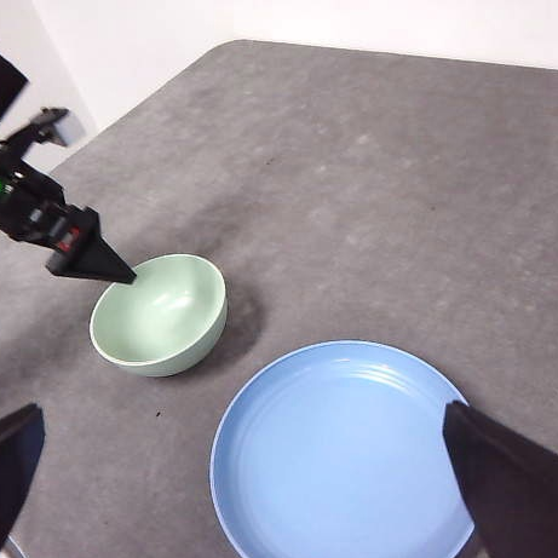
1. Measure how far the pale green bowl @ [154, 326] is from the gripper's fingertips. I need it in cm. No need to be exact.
Approximately 45 cm
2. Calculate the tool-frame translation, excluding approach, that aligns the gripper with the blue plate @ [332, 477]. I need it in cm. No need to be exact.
Right: 7 cm / down: 21 cm
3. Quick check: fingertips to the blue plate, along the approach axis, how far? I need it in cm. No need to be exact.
Approximately 23 cm
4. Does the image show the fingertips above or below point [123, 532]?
Above
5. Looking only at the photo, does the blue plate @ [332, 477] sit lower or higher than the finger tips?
Lower
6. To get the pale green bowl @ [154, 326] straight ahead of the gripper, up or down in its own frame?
Down
